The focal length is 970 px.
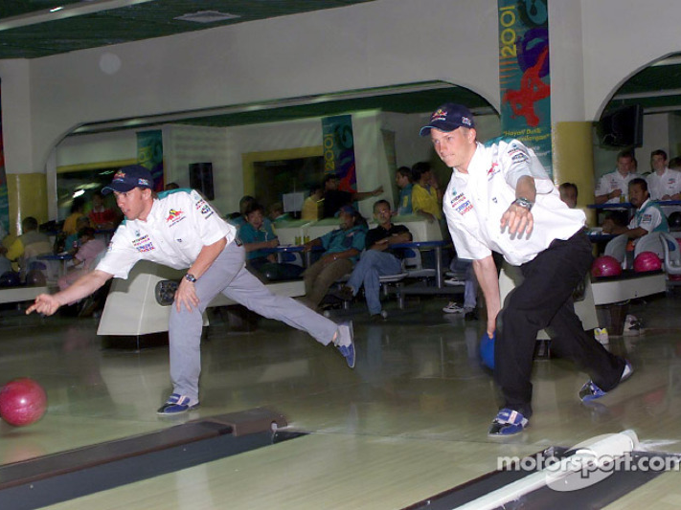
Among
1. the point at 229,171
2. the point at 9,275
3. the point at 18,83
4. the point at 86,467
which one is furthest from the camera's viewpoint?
the point at 229,171

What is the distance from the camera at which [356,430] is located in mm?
4224

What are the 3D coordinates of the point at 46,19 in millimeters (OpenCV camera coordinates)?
(-3363, -2695, 10993)

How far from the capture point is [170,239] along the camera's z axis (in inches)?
187

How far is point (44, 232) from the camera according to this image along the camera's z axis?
13.2 m

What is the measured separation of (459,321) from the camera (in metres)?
8.58

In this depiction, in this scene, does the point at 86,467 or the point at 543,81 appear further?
the point at 543,81

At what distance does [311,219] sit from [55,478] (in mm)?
9566

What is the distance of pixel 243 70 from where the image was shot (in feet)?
38.6

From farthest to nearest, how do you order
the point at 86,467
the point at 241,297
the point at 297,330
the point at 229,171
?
the point at 229,171 > the point at 297,330 > the point at 241,297 > the point at 86,467

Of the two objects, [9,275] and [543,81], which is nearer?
[543,81]

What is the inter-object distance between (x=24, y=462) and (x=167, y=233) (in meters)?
1.47

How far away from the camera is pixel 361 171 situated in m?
15.6

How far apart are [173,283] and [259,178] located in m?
9.90

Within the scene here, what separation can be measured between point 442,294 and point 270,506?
6288 millimetres

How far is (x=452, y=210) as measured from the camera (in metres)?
3.93

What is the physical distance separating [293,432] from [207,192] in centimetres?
1229

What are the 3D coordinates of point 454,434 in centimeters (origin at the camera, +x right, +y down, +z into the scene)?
(47, 75, 401)

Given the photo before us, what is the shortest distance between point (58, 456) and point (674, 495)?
87.1 inches

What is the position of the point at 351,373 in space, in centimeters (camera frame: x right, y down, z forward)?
(7, 72, 587)

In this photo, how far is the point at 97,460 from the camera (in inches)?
141

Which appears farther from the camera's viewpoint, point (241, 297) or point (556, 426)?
point (241, 297)

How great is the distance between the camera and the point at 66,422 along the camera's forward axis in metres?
4.78
